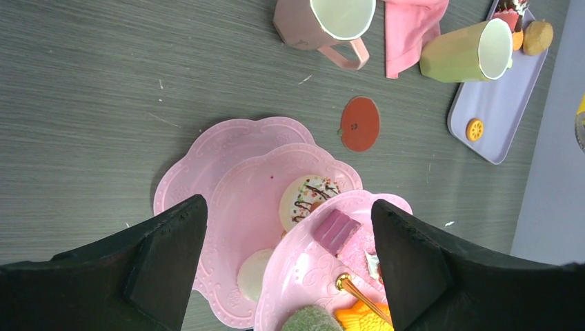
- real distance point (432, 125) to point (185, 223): 21.2 in
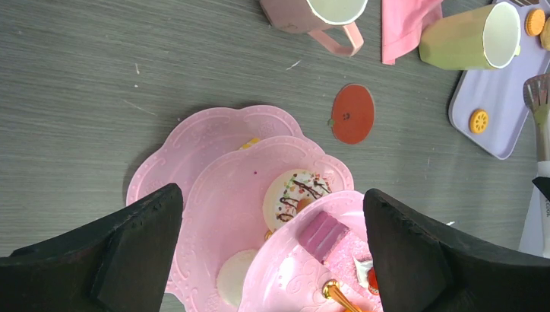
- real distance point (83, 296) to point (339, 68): 16.9 in
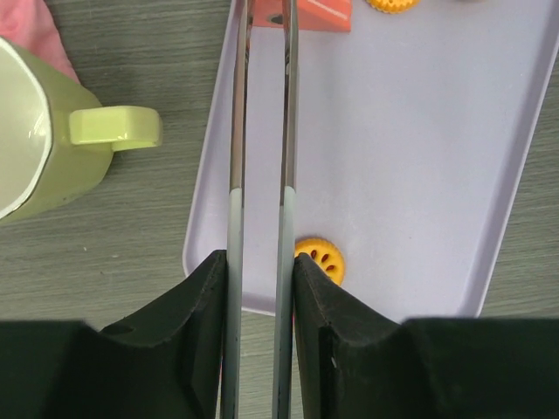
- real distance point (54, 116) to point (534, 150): 12.3 in
